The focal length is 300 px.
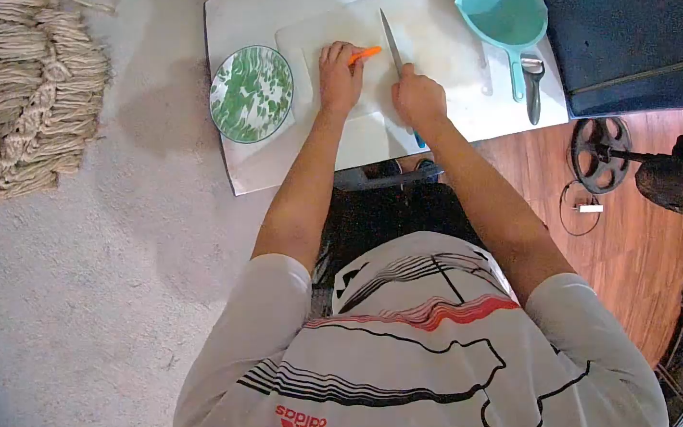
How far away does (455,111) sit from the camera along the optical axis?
528mm

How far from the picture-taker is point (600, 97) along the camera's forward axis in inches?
17.43

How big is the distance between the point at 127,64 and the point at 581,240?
2.01m

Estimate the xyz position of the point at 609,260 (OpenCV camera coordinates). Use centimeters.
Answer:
(158.6, 34.0, 120.6)

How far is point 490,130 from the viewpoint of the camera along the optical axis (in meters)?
0.53

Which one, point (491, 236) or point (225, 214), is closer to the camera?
point (491, 236)

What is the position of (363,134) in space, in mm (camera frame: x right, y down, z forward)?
(42, -158, 573)

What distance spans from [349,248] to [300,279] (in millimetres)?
297

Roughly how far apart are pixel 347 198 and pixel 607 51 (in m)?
0.76

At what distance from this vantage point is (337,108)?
1.624 ft

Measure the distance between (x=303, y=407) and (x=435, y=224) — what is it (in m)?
0.45

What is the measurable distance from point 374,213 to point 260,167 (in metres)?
0.27

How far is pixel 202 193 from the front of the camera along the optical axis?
61.9 centimetres

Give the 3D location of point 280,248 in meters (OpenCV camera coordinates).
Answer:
(-0.077, 0.044, 0.362)

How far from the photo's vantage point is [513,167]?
1270 mm

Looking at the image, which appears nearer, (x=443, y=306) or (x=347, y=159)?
(x=443, y=306)

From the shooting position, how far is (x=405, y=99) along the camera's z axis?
47.6 cm

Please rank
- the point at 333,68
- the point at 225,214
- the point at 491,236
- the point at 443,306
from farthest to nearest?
the point at 225,214 > the point at 333,68 > the point at 491,236 > the point at 443,306

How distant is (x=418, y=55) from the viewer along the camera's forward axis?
0.51 metres

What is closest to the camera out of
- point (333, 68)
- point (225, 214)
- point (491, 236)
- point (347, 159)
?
point (491, 236)

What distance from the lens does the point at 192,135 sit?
60.0 centimetres

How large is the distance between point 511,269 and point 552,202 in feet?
4.17
